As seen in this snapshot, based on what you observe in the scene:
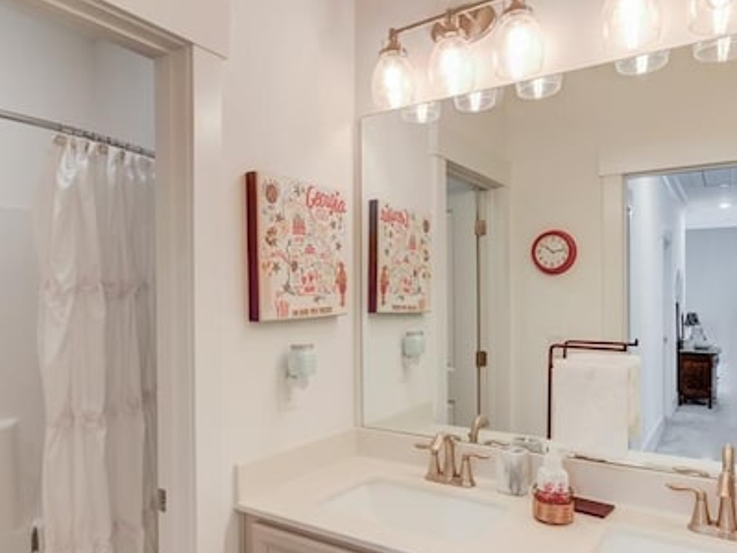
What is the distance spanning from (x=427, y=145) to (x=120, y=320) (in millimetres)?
1276

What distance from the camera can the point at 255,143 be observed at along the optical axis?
156cm

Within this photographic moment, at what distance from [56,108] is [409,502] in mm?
2158

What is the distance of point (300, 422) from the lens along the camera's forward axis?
1677 millimetres

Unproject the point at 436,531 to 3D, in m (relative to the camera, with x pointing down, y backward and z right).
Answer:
(0.75, -1.53, 0.20)

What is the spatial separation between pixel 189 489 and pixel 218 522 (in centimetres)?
14

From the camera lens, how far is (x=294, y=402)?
1660mm

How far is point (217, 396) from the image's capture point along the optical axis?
139 cm

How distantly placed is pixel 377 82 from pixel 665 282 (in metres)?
1.09

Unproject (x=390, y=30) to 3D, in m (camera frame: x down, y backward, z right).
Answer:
(-0.82, -1.84, 0.08)

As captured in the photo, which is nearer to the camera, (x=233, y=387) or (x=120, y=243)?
(x=233, y=387)

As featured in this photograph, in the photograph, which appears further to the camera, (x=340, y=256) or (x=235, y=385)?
(x=340, y=256)

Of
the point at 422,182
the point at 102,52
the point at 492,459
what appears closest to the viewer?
the point at 492,459

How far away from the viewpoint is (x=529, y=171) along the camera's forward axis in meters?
1.69

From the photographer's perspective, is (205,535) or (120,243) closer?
(205,535)

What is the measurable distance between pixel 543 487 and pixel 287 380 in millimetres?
784

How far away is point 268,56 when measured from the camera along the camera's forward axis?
5.30 feet

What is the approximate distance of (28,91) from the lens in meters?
2.28

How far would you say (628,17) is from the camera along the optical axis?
140 centimetres

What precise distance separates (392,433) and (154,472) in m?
1.00

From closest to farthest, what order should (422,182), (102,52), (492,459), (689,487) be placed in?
(689,487)
(492,459)
(422,182)
(102,52)

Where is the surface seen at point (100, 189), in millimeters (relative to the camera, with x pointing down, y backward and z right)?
(-302, -1934, -943)

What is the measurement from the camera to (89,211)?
1875mm
